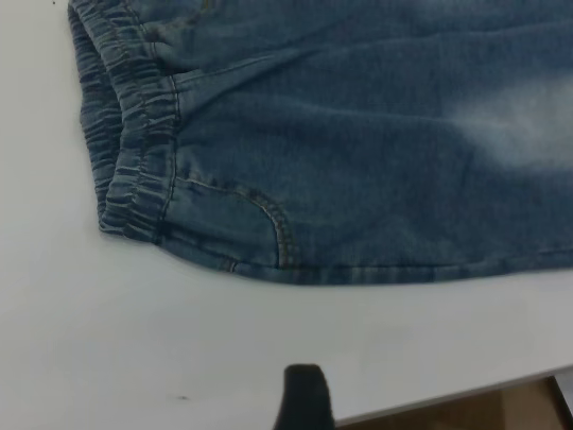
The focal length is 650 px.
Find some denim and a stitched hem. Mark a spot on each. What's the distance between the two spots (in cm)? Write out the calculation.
Denim: pixel (329, 142), depth ≈ 42.6 cm
Stitched hem: pixel (133, 199), depth ≈ 41.2 cm
Difference across the image ≈ 13.2 cm
Depth difference = 42.6 − 41.2 = 1.4 cm
Total distance = √(difference across the image² + depth difference²) = √(13.2² + 1.4²) = 13.3 cm
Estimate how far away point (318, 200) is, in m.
0.413
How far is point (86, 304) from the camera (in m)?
0.394
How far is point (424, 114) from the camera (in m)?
0.434
